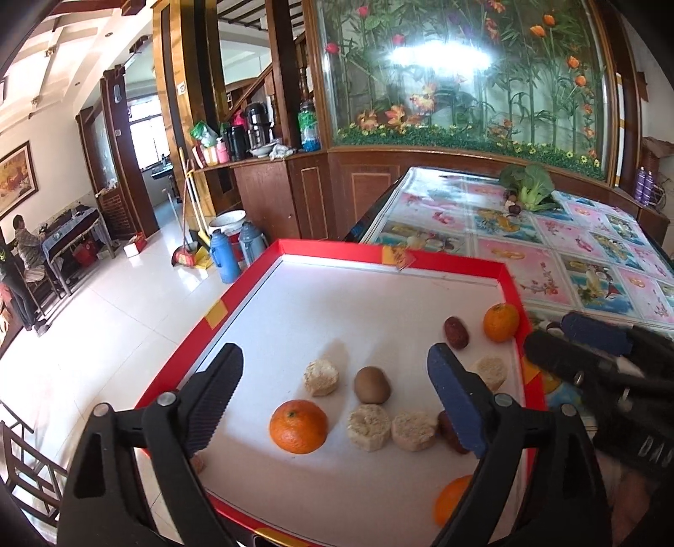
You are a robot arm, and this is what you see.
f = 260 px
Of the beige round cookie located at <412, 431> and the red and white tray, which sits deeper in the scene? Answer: Measured from the camera, the farther of the beige round cookie located at <412, 431> and the red and white tray is the red and white tray.
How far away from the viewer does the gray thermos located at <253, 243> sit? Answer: The range from the camera to the gray thermos located at <253, 243> is 149.5 cm.
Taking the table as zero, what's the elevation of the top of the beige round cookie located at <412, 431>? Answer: The top of the beige round cookie located at <412, 431> is 2.9 cm above the table.
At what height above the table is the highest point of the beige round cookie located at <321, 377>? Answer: The top of the beige round cookie located at <321, 377> is 2.6 cm above the table.
